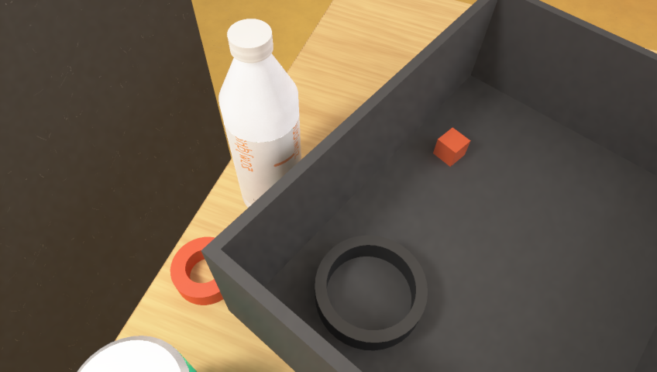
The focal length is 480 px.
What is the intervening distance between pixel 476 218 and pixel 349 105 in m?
0.193

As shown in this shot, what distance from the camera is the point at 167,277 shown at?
435 millimetres

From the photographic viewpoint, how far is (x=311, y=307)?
41.9 centimetres

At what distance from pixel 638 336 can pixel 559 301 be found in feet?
0.219

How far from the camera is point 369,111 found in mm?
391

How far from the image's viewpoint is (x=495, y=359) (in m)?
0.398

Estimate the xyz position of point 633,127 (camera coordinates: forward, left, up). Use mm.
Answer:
(486, -309, 59)

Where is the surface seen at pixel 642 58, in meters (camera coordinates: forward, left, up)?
(0.437, -0.286, 0.116)

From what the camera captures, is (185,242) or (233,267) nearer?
(233,267)

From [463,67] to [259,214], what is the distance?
0.323m

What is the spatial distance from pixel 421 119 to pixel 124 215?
62.4cm

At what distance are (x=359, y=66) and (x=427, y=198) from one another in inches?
7.95

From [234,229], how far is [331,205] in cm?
13.7

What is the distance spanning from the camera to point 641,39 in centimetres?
172.4

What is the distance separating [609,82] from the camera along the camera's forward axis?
472 millimetres

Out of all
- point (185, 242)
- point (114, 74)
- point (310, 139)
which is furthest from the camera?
point (114, 74)

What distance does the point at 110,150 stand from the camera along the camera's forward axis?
79.7 centimetres

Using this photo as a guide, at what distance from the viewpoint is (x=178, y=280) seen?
0.413m

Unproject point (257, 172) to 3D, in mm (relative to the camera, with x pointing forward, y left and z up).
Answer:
(408, 60, 12)

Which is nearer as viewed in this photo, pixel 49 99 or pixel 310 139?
pixel 310 139

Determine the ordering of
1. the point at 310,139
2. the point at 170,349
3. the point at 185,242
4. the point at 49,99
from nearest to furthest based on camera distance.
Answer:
the point at 170,349
the point at 185,242
the point at 310,139
the point at 49,99

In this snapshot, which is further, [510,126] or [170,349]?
[510,126]

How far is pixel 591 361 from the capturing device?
0.398 m
